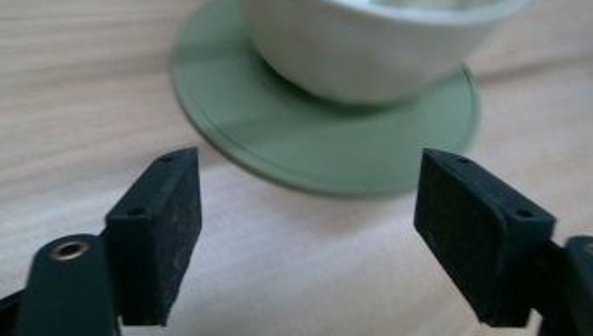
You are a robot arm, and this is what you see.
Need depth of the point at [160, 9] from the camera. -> 205 mm.
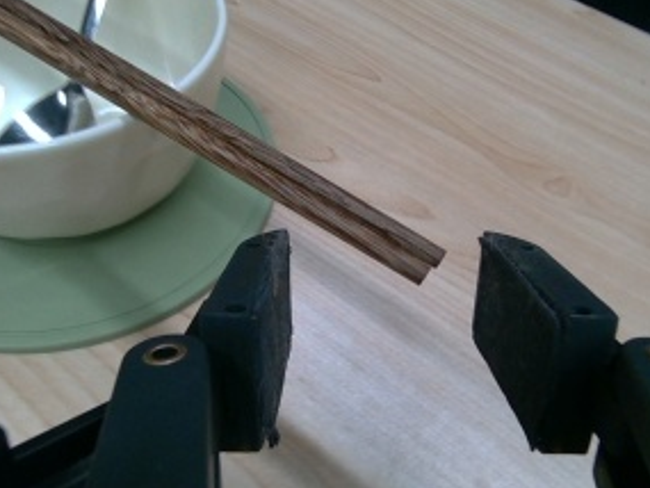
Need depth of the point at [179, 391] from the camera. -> 63 mm.
